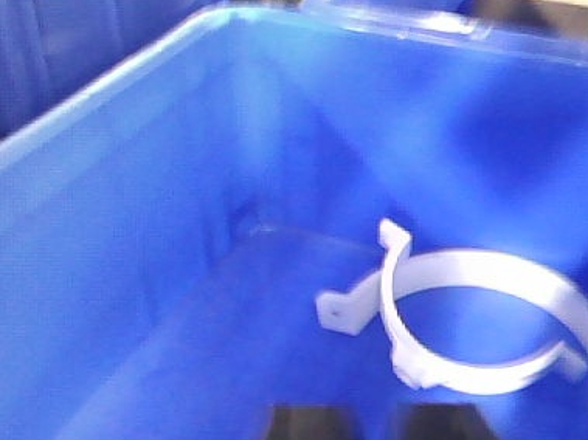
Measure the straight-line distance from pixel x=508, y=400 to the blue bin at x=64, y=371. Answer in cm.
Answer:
Roughly 23.4 cm.
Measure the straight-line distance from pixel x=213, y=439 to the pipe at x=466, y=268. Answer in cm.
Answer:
Roughly 19.0 cm.
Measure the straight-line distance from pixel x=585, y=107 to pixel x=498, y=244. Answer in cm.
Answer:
Roughly 11.4 cm.
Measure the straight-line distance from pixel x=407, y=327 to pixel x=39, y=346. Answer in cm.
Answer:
Roughly 20.6 cm.
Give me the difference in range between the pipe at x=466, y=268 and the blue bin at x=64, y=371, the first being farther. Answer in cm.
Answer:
Estimated 7.7 cm.
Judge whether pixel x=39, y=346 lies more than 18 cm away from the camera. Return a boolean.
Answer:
True
